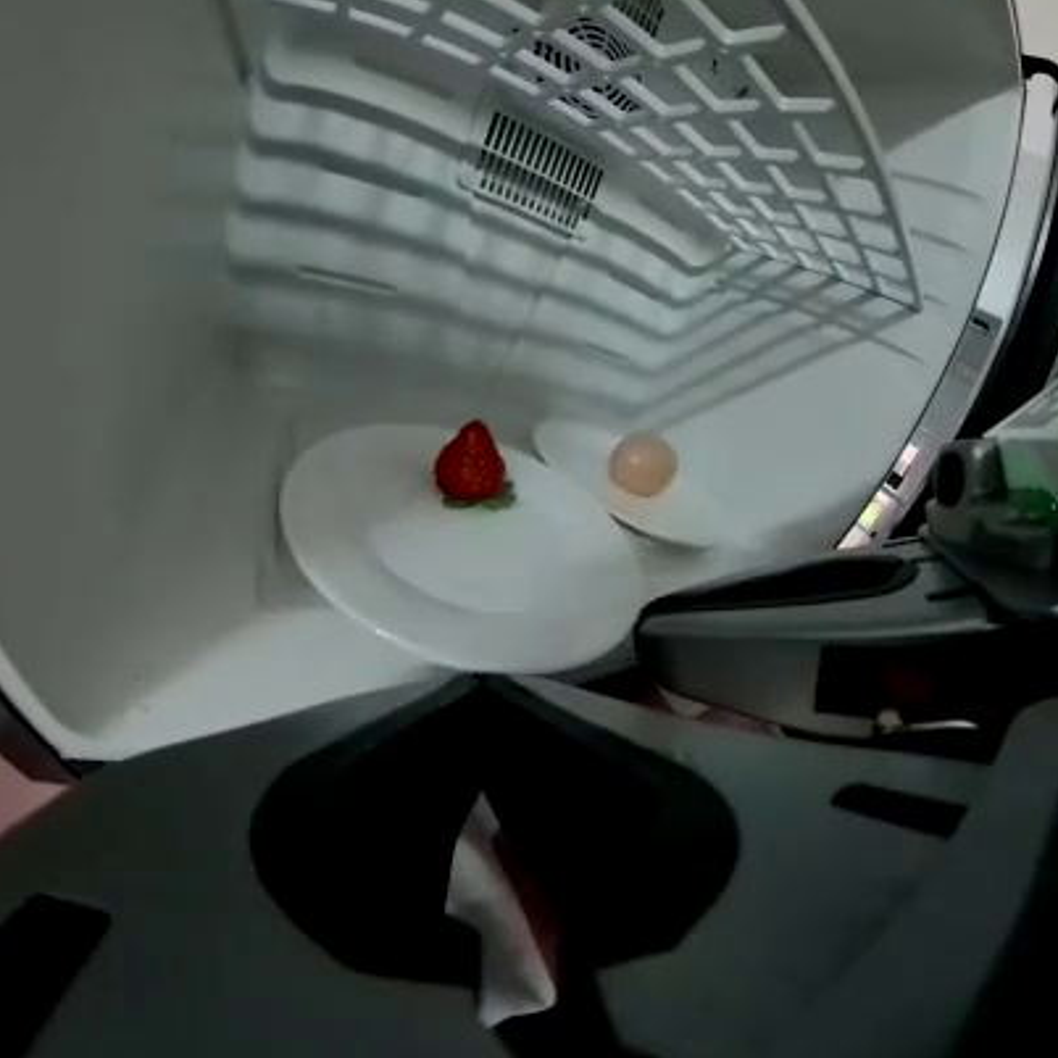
which of the egg at (643, 461) and the strawberry at (467, 467) does the camera see from farther away

The egg.

Could you tell me the width of the strawberry at (467, 467) in cm?

2.8 cm.

